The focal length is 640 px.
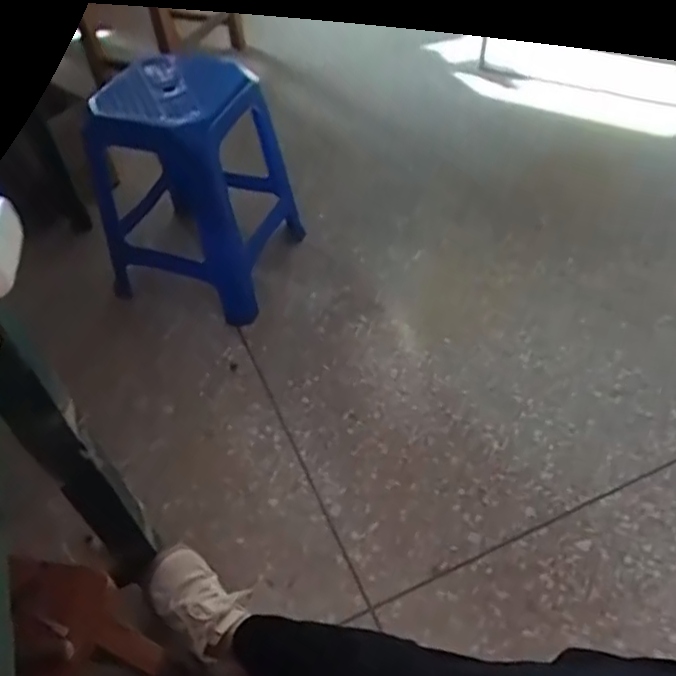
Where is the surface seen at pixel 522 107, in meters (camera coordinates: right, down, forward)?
(0.624, -0.779, 2.171)

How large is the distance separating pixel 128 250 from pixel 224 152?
21.83 inches

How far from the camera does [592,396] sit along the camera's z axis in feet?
3.960

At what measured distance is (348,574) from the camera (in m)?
1.041

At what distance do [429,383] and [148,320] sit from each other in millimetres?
690

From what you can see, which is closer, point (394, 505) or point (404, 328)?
point (394, 505)

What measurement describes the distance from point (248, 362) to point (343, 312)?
0.240 meters

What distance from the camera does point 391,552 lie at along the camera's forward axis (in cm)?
106.0

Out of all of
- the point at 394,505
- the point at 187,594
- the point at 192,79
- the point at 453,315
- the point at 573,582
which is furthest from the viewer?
the point at 453,315

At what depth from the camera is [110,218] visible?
140.9 cm

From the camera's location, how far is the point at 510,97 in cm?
216.1

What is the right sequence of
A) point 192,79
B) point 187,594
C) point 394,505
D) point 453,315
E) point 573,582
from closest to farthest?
1. point 187,594
2. point 573,582
3. point 394,505
4. point 192,79
5. point 453,315

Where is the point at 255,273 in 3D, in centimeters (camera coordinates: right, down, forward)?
(-19.9, -15.6, 155.1)

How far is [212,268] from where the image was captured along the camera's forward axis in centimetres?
138.7

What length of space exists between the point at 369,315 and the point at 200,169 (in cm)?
47.8

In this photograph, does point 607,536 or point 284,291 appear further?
point 284,291

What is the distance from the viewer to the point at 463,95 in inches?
94.28

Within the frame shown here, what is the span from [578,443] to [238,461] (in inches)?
24.61

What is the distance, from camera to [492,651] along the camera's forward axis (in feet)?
3.155

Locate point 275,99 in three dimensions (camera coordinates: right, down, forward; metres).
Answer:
(-0.209, -0.796, 2.144)

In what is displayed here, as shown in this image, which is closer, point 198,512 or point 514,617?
point 514,617

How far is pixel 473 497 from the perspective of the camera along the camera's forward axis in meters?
1.117

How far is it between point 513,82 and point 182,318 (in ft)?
4.797
